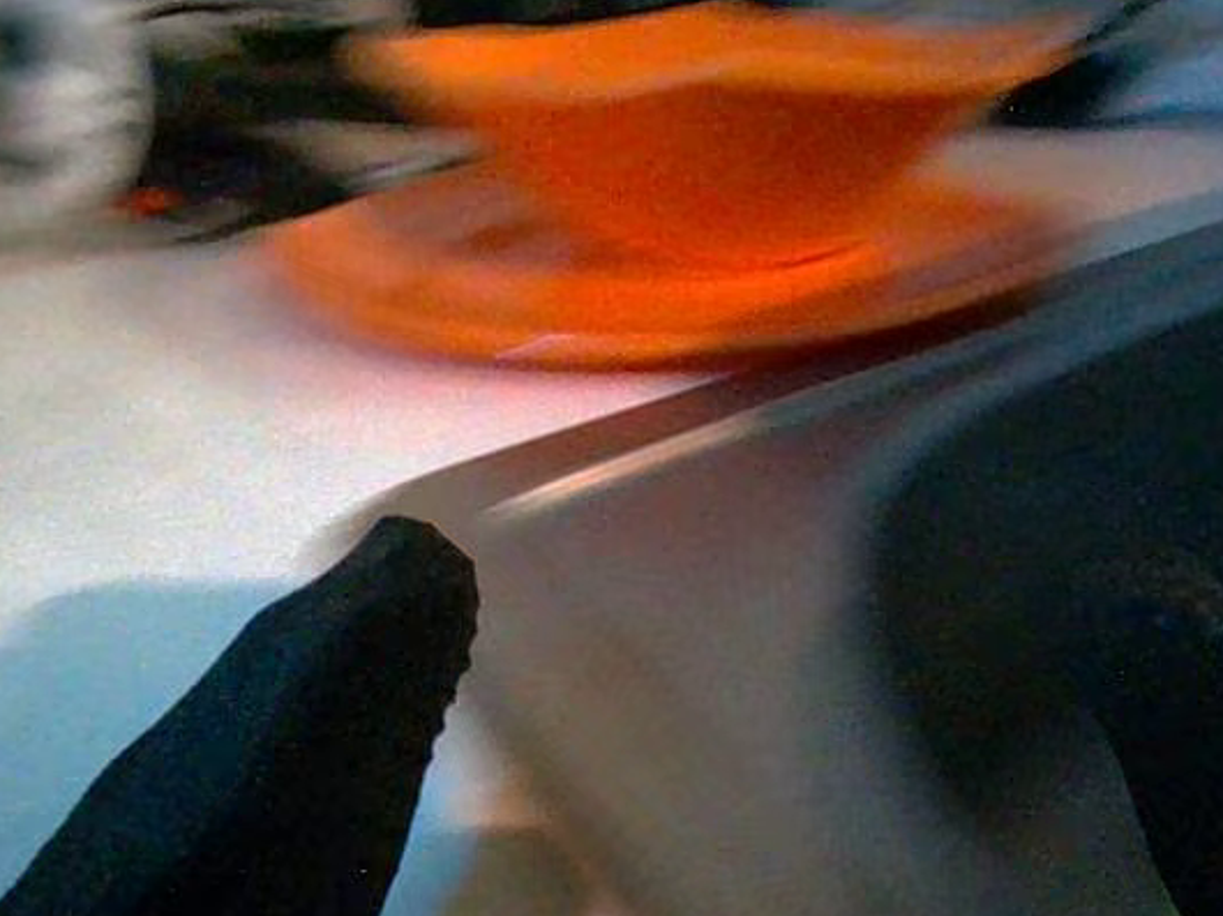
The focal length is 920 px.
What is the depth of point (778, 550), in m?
0.145
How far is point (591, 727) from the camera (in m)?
0.113
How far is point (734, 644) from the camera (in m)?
0.126
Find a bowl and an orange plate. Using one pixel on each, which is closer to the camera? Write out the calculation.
Bowl: at (721, 132), depth ≈ 21.0 cm
Orange plate: at (444, 264), depth ≈ 26.0 cm
Comparison: 21.0 < 26.0
Answer: bowl
